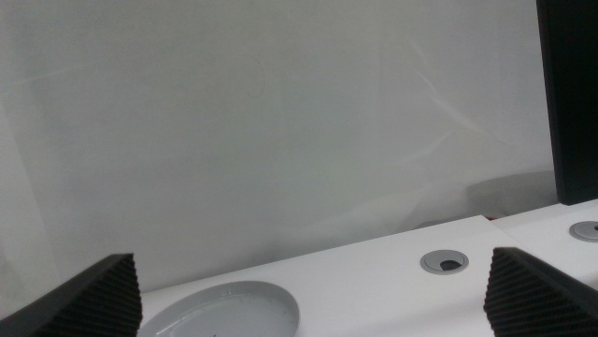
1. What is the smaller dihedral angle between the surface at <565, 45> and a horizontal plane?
88 degrees
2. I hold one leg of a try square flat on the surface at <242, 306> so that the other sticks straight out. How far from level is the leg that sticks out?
88 degrees
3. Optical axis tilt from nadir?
77 degrees
